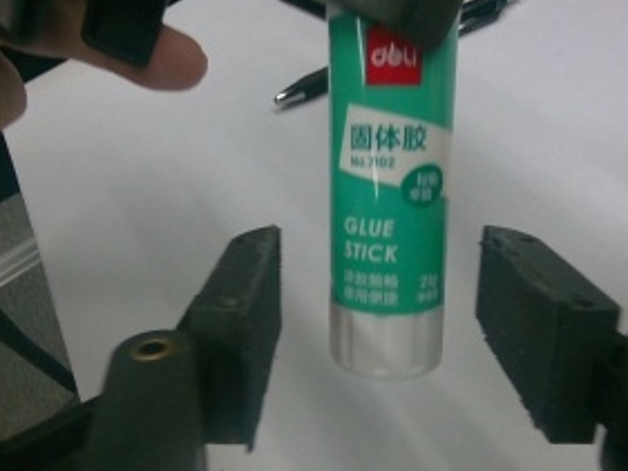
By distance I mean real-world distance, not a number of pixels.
Prompt: Length of the straight line joining point (626, 43) and point (30, 204)?
Response: 31.6 cm

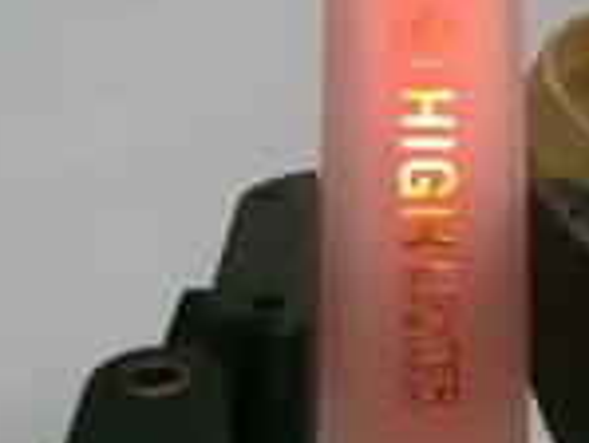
Prompt: Length of the straight line joining point (575, 282) and point (195, 334)?
Response: 3.9 cm

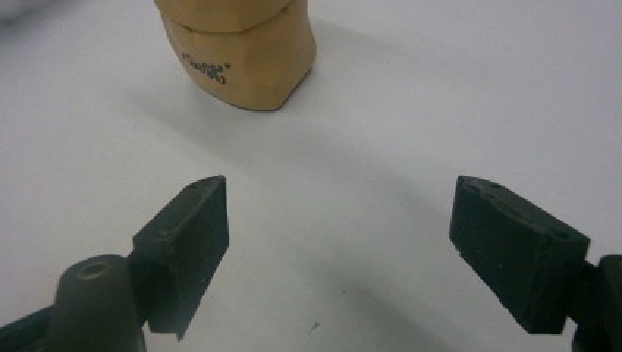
Prompt: Length of the straight line joining point (163, 257) and point (47, 220)?
Response: 15.8 cm

